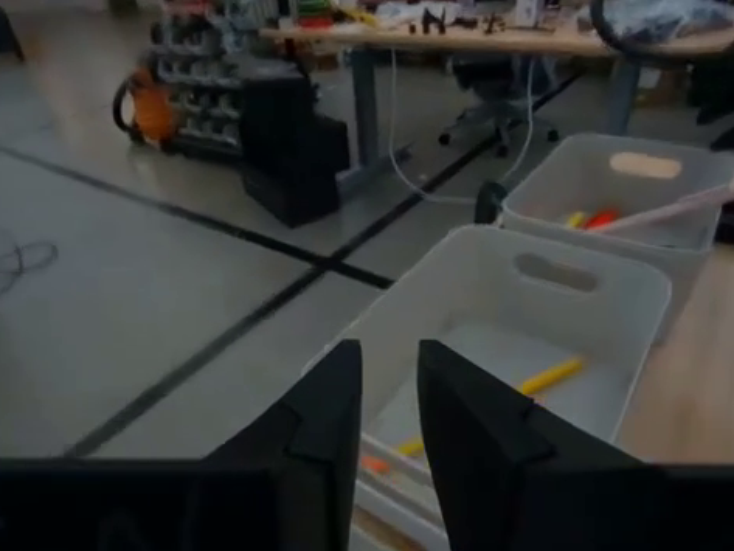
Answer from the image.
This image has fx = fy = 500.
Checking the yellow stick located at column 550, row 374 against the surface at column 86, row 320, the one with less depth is the yellow stick located at column 550, row 374.
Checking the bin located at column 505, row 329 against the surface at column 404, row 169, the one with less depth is the bin located at column 505, row 329.
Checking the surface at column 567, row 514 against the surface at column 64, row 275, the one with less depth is the surface at column 567, row 514.
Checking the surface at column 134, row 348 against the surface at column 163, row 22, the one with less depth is the surface at column 134, row 348.
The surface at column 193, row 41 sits 258 centimeters from the camera.
